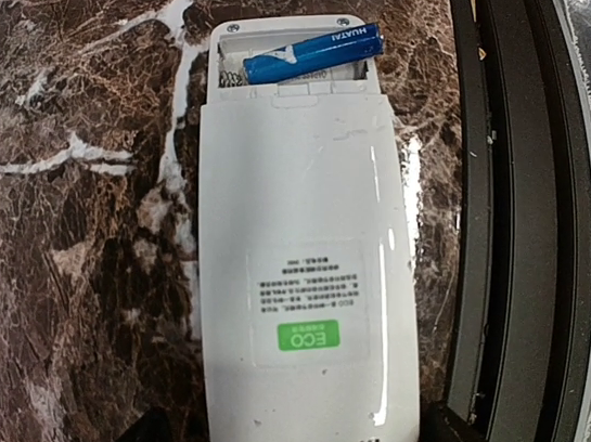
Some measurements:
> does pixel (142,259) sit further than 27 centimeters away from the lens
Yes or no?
no
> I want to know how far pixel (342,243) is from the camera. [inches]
Its depth is about 3.6 inches.
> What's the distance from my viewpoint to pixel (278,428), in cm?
Roughly 8.2 centimeters from the viewpoint.
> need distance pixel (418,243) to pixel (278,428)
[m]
I'd say 0.067 meters.
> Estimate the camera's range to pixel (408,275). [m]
Close to 0.090 meters.
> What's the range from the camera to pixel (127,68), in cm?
About 12.4 centimeters from the camera.
